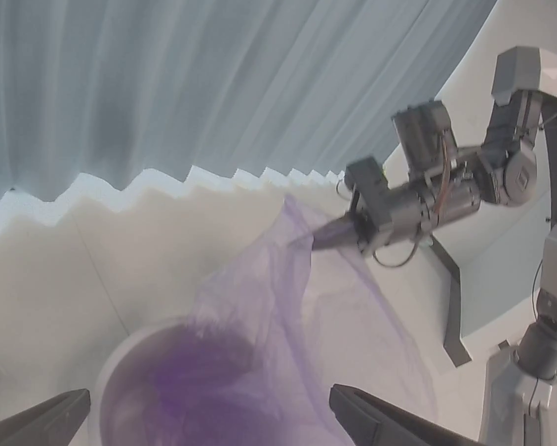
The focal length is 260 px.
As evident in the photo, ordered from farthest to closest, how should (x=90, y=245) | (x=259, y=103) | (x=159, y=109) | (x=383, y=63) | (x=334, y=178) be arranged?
(x=334, y=178), (x=383, y=63), (x=259, y=103), (x=159, y=109), (x=90, y=245)

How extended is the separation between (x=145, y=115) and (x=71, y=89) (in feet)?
0.573

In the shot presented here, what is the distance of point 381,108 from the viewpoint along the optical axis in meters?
1.431

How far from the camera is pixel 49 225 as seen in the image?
0.465 m

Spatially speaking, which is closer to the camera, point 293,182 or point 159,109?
point 159,109

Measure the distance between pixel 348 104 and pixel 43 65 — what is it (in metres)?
1.172

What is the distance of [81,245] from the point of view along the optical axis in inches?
19.09

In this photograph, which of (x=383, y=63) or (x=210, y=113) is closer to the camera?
(x=210, y=113)

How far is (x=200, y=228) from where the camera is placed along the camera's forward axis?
75.0cm

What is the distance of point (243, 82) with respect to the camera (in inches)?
29.48

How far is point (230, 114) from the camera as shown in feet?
2.665

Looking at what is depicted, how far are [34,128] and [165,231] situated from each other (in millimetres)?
422

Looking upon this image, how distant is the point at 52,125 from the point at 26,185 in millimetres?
195

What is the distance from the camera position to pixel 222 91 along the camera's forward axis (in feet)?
2.127

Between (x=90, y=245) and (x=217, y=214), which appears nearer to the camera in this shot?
(x=90, y=245)

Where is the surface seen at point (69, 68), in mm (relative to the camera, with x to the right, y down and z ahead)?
(-372, -326, 359)

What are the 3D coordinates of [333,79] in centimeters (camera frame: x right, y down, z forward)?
(23.1, -55.3, 97.3)

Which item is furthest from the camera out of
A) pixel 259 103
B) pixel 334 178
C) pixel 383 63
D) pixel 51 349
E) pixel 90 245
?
pixel 334 178

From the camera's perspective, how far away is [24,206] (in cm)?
45.4

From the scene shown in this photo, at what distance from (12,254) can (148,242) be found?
0.341m

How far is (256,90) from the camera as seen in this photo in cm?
77.8

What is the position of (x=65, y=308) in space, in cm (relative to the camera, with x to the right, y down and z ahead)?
(-40.8, 15.9, 36.7)

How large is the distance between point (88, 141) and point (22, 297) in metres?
0.426
